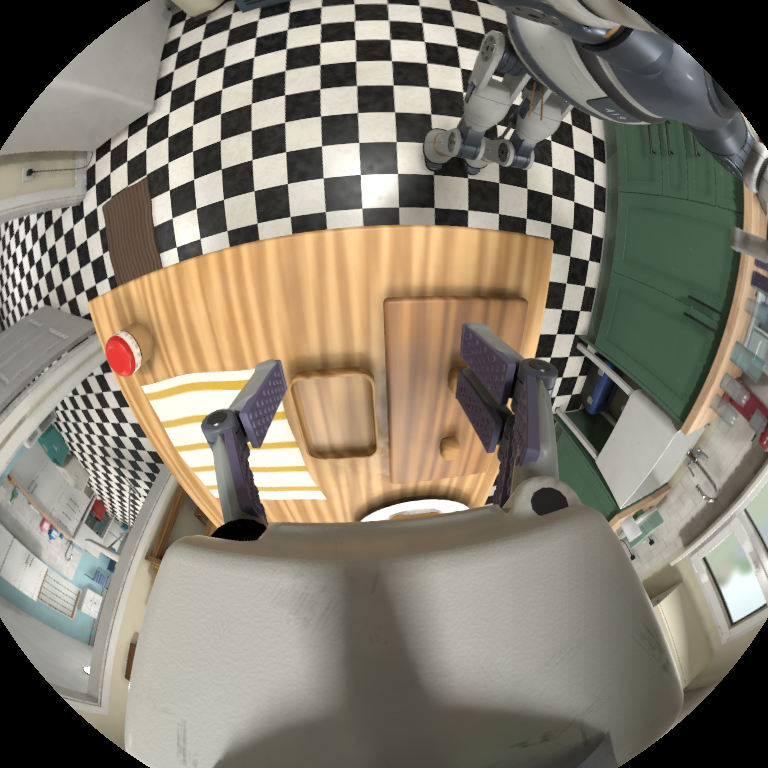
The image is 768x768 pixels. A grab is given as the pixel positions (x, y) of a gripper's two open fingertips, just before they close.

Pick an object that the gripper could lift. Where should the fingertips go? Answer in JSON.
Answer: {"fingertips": [[117, 324], [144, 372]]}

